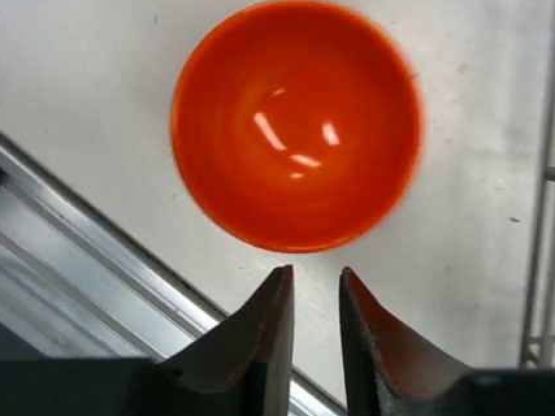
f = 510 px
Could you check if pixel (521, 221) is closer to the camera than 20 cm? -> No
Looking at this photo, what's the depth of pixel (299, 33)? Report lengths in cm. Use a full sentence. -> Relative to the camera, pixel (299, 33) sits at a depth of 23.1 cm.
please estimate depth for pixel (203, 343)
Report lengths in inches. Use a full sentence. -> In camera coordinates, pixel (203, 343) has a depth of 3.4 in.
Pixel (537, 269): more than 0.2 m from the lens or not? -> Yes
